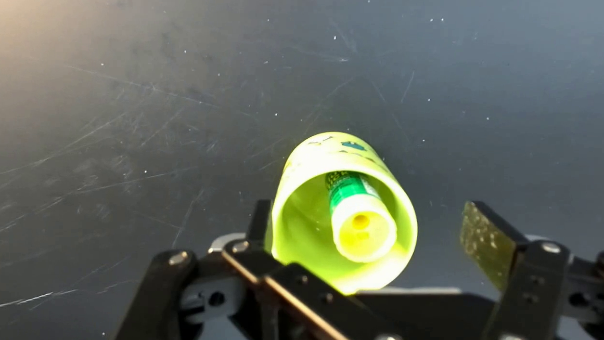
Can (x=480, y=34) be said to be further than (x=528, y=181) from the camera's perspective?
No

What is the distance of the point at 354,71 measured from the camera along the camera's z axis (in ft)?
0.88

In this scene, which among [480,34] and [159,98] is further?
[159,98]

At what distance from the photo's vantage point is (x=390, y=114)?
27.6 centimetres

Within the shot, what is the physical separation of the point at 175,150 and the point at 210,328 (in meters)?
0.18

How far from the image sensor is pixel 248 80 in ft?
0.89

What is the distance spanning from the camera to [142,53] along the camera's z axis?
0.27m

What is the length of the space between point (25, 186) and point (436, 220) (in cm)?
35.3

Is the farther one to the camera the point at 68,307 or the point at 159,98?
the point at 68,307

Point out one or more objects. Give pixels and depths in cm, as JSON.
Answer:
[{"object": "mug", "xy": [330, 151], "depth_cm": 21.6}, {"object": "gluestick", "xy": [365, 224], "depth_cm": 18.2}]

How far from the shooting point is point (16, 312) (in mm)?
346

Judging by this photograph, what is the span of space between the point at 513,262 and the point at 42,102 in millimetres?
331

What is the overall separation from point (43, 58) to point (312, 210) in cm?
23.6

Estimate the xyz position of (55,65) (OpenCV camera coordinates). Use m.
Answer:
(-0.188, -0.079, 0.271)

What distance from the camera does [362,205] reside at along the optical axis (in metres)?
0.17

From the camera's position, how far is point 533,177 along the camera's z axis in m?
0.29

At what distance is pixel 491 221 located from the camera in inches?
5.37

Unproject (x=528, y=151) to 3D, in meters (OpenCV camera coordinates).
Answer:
(0.181, -0.014, 0.282)
